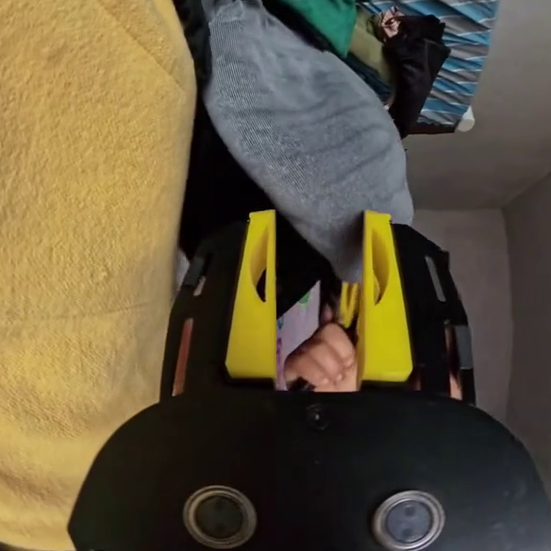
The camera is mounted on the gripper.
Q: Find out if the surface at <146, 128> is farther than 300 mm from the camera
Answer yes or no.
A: No.
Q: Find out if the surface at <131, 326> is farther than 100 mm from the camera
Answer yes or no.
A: Yes.
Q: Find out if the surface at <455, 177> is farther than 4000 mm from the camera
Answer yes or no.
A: No.
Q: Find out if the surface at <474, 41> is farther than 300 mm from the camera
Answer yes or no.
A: Yes.
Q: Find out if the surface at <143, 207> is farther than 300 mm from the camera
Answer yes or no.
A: No.
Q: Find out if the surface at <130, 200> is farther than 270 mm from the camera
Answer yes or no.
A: No.
